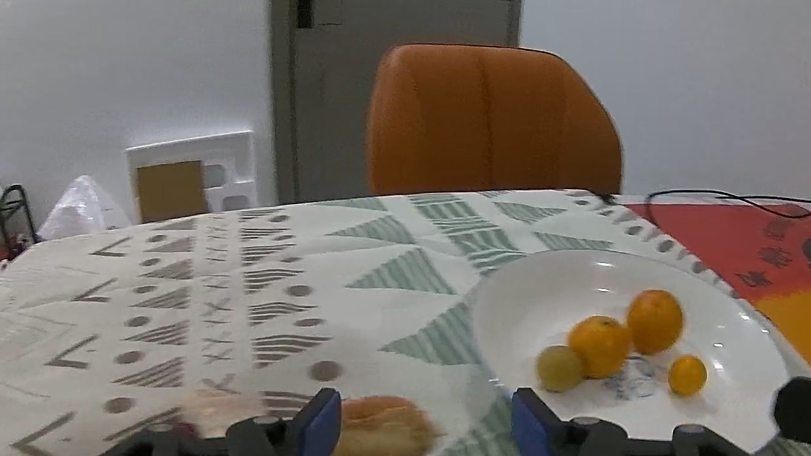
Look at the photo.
### Toward the bread roll @ column 376, row 432: must the white plate @ column 744, row 403 shift left or right in the frame? Return JSON.
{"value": "left"}

### Going by the image alone, is the greenish-brown fruit @ column 559, row 369 on the right or the left of the small orange fruit @ column 688, row 373? Return JSON.
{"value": "left"}

### does moving the greenish-brown fruit @ column 559, row 369 to the orange chair @ column 490, row 120 mean bringing it closer to the camera or farther from the camera? Return JSON.
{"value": "farther"}

### If the orange chair @ column 490, row 120 stays put, which way does the small orange fruit @ column 688, row 373 go to reach it, right or left? Return JSON.
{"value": "left"}

### If someone slid the small orange fruit @ column 688, row 373 over to the orange chair @ column 490, row 120, would it travel up or down in the frame? Return JSON.
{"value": "up"}

### The bread roll @ column 376, row 432 is the goal; which way does the orange chair @ column 490, row 120 move relative to the camera: farther or closer? Return JSON.
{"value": "closer"}

### The white plate @ column 744, row 403 is fixed. To meet it, should the orange chair @ column 490, row 120 go farther from the camera or closer to the camera? Reply with one of those two words. Return JSON.
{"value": "closer"}

### From what you can see on screen, is the orange chair @ column 490, row 120 up or down from the greenish-brown fruit @ column 559, row 369? Return JSON.
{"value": "up"}

